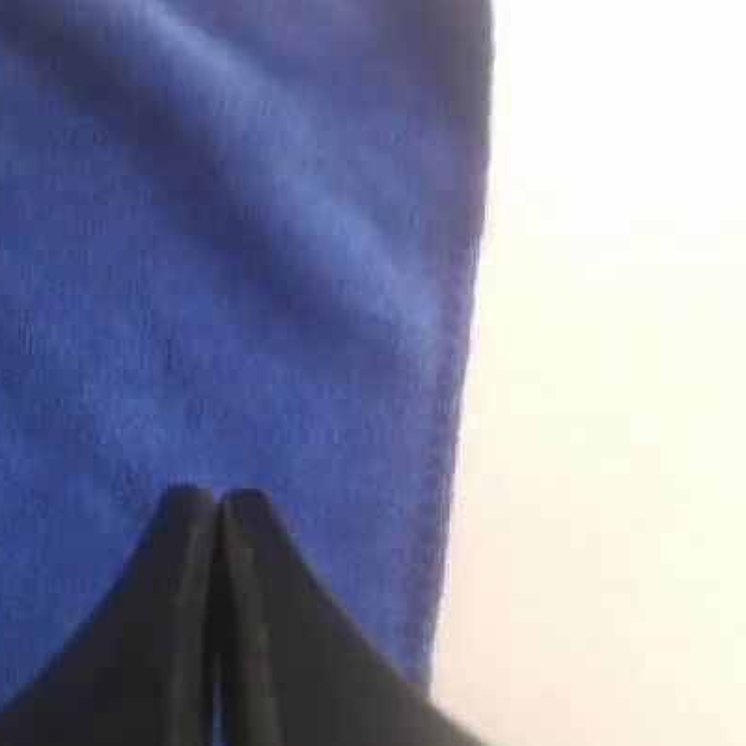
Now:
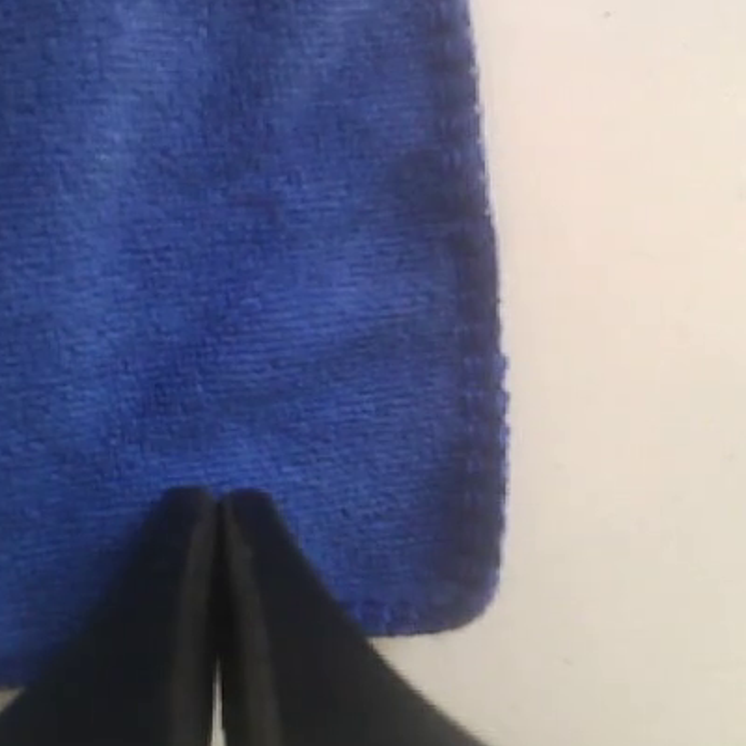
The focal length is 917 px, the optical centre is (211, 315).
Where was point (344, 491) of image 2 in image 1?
out of view
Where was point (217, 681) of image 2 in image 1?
on the gripper
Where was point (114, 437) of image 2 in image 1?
out of view
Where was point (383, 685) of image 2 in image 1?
on the gripper
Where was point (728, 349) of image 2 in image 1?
out of view
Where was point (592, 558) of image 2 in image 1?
out of view
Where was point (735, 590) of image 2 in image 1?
out of view
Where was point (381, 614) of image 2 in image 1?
out of view
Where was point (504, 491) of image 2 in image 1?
out of view
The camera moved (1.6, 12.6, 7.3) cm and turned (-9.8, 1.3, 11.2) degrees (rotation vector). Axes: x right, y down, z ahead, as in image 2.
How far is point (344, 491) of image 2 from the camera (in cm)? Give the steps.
Match in image 1: out of view, so can't triangulate
Depth by eye ≈ 12.8 cm
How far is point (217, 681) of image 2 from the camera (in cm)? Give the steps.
Match in image 1: it moves with the camera, so can't triangulate
Depth by eye ≈ 10.3 cm
